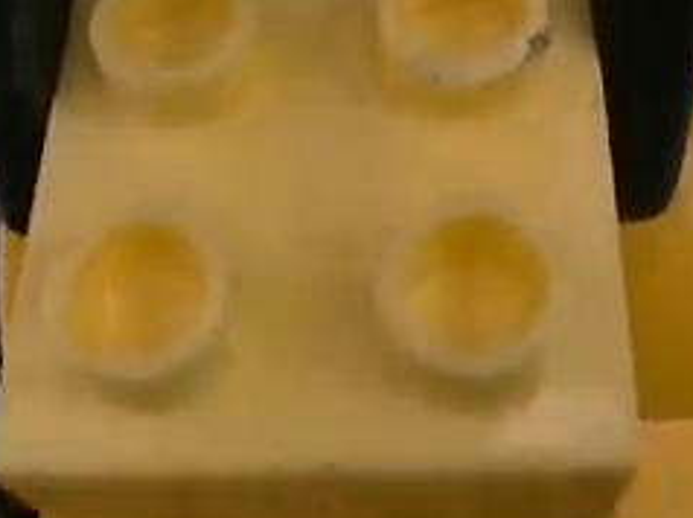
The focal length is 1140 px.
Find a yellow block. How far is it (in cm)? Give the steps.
Location: (318, 309)
Endpoints: (33, 216), (613, 210)
Span in pixels = sqrt((613 - 33)^2 + (216 - 210)^2) = 580 px
Physical span ≈ 3.5 cm
Depth = focal length * physical span / span in pixels = 1140 * 3.5 / 580 = 6.9 cm
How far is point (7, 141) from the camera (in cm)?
7.6
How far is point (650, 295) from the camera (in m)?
0.084
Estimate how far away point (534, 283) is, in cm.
6.4
